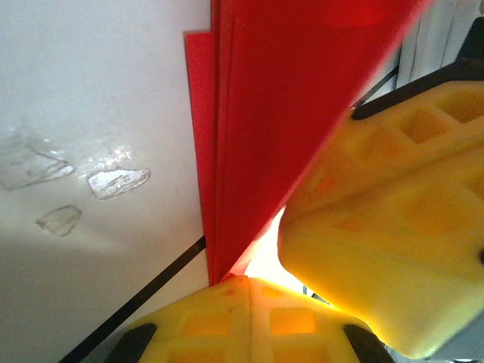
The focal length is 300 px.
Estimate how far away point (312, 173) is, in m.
0.071
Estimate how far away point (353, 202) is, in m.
0.062
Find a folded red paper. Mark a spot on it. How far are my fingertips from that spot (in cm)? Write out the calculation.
Where the fingertips would meet: at (245, 292), depth ≈ 9.4 cm
Folded red paper: at (257, 113), depth ≈ 5.9 cm
Ahead = object depth - fingertip depth = 5.9 - 9.4 = -3.5 cm
Right of the fingertips ≈ 0.2 cm
Down from the fingertips ≈ -4.8 cm
Total distance = sqrt(ahead^2 + right^2 + down^2) = sqrt((-3.5)^2 + 0.2^2 + (-4.8)^2) = 5.9 cm
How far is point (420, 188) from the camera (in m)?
0.059
